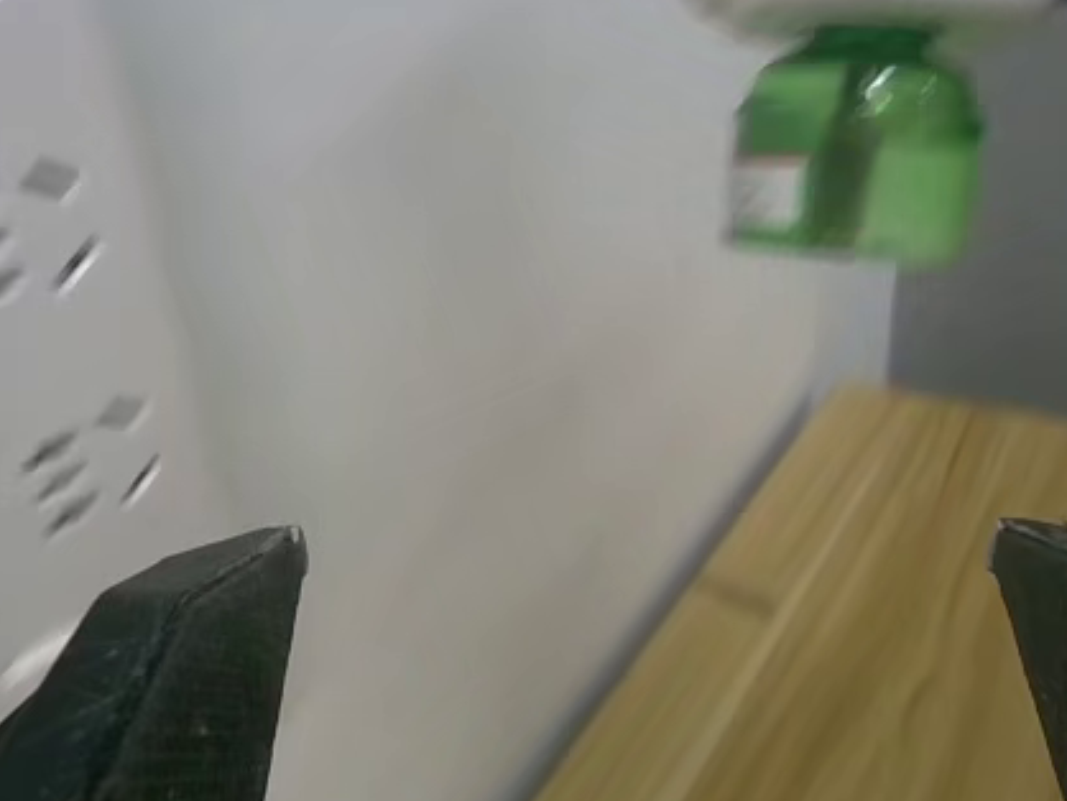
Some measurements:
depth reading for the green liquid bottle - 0.160 m.
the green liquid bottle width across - 0.039 m.
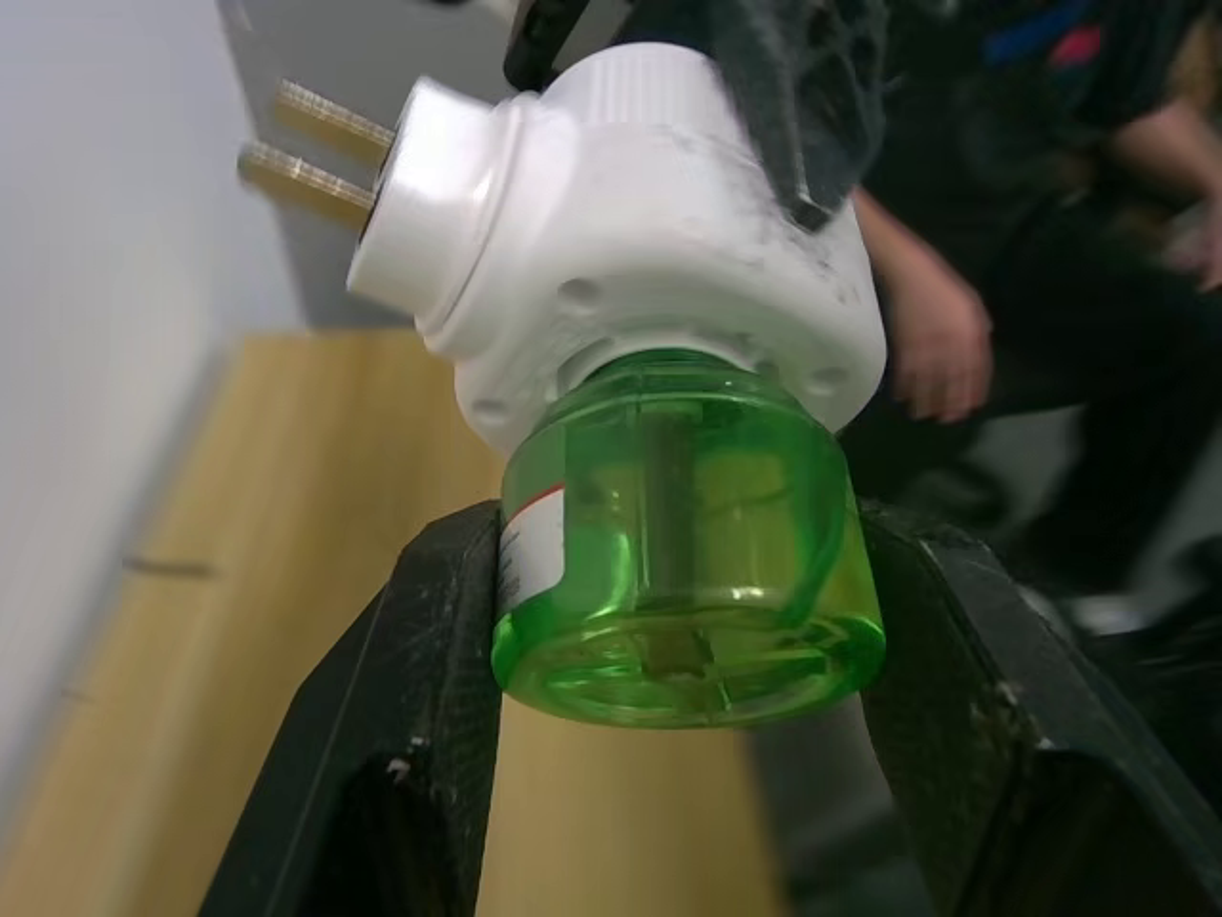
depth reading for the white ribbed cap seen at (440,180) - 0.081 m.
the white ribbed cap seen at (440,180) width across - 0.012 m.
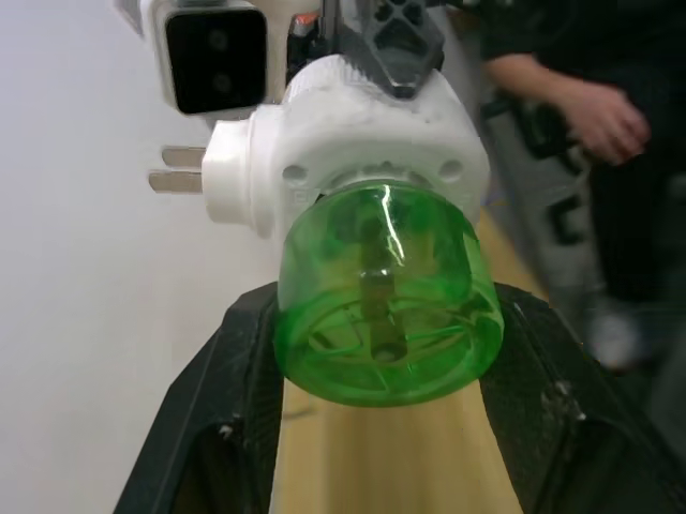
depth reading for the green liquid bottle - 0.071 m.
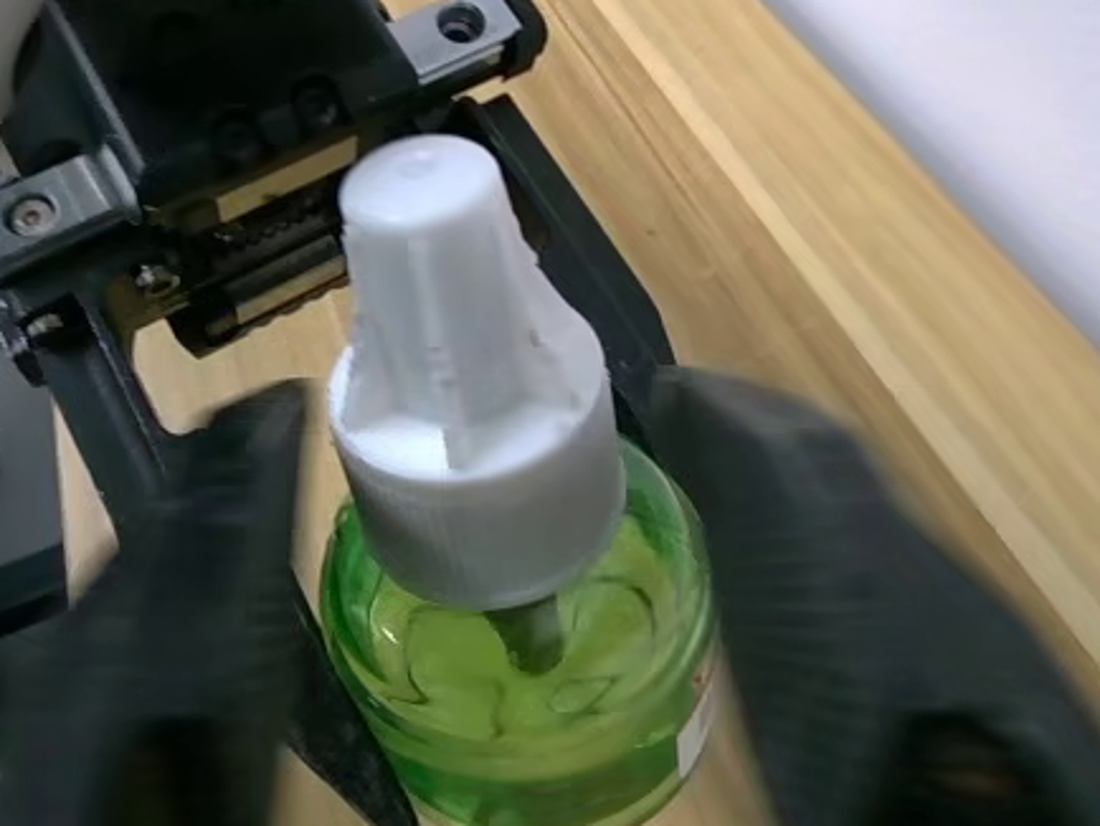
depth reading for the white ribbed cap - 0.082 m.
